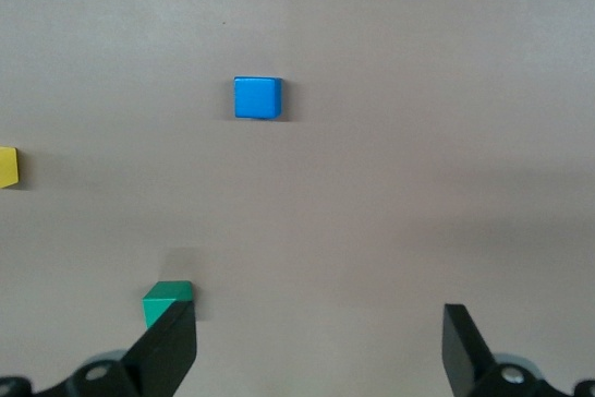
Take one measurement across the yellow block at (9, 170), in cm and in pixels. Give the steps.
Real size ≈ 5.0 cm
Edge pixels: (9, 147), (9, 184)
Apparent size = 184 - 147 = 37 px
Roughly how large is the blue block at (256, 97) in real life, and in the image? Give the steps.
Real size ≈ 5.7 cm
Edge pixels: (234, 97), (281, 97)
Apparent size = 281 - 234 = 47 px
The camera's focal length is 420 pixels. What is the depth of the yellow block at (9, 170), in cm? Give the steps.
Distance from the camera = focal length * real size / apparent size = 420 * 5.0 / 37 = 56.8 cm
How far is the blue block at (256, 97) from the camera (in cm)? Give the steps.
Distance from the camera = focal length * real size / apparent size = 420 * 5.7 / 47 = 50.9 cm
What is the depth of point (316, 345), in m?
0.64
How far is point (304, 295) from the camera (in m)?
0.62
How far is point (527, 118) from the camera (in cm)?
56.7
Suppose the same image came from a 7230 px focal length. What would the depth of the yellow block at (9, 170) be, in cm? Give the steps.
Distance from the camera = focal length * real size / apparent size = 7230 * 5.0 / 37 = 977.0 cm
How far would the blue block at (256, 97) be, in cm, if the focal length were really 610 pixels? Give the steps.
Distance from the camera = focal length * real size / apparent size = 610 * 5.7 / 47 = 74.0 cm
